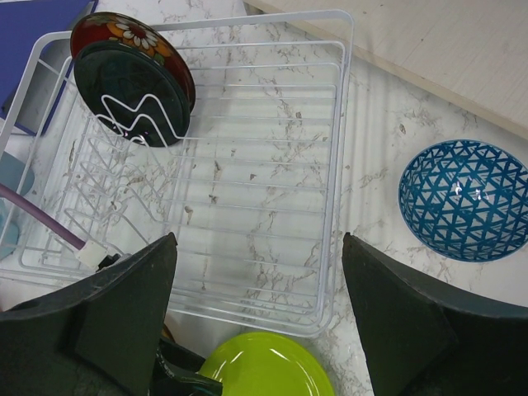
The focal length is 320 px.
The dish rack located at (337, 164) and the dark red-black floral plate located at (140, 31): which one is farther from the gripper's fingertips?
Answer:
the dark red-black floral plate
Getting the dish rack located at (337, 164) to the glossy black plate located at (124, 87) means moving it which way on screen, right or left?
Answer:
left
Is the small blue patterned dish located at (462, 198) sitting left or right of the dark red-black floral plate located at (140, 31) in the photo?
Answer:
right
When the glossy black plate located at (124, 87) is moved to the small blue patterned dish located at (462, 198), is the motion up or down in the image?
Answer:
down
